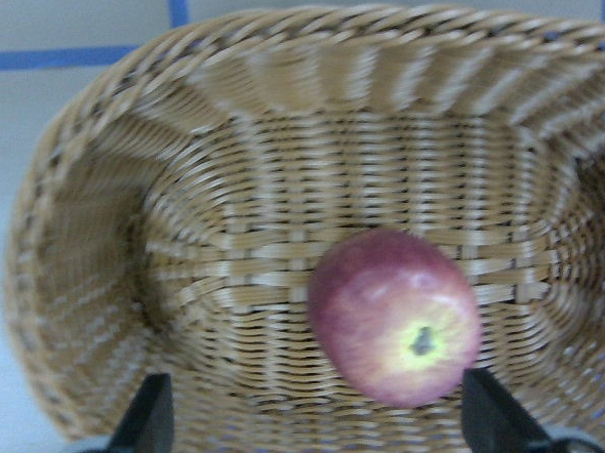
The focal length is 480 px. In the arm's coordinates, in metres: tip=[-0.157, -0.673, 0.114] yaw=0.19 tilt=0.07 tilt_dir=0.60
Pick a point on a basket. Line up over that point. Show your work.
Basket: pixel (189, 190)
Where the gripper would land: (290, 302)
Offset right in the picture: about -0.052 m
Offset up in the picture: about 0.063 m
Picture right, in the arm's axes = (cos(yaw), sin(yaw)) = (cos(0.19), sin(0.19)) = (0.982, 0.189)
Picture up, in the arm's axes = (-sin(yaw), cos(yaw)) = (-0.189, 0.982)
Move = offset right * picture right + offset up * picture up = -0.052 * (0.982, 0.189) + 0.063 * (-0.189, 0.982) = (-0.063, 0.052) m
New position = tip + move = (-0.157, -0.673) + (-0.063, 0.052) = (-0.220, -0.621) m
Distance to move = sqrt((-0.063)^2 + 0.052^2) = 0.082 m
Lined up before moving (within 0.02 m)? 0.082 >= 0.02, so no
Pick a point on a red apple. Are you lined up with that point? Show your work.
Red apple: pixel (394, 316)
Where the gripper would land: (290, 302)
Offset right in the picture: about 0.039 m
Offset up in the picture: about 0.010 m (measured parallel to the ground, though from here the point appears below the landing spot)
Picture right, in the arm's axes = (cos(yaw), sin(yaw)) = (cos(0.19), sin(0.19)) = (0.982, 0.189)
Picture up, in the arm's axes = (-sin(yaw), cos(yaw)) = (-0.189, 0.982)
Move = offset right * picture right + offset up * picture up = 0.039 * (0.982, 0.189) + 0.010 * (-0.189, 0.982) = (0.036, 0.017) m
New position = tip + move = (-0.157, -0.673) + (0.036, 0.017) = (-0.121, -0.656) m
Distance to move = sqrt(0.036^2 + 0.017^2) = 0.040 m
Lined up (within 0.02 m)? 0.040 >= 0.02, so no
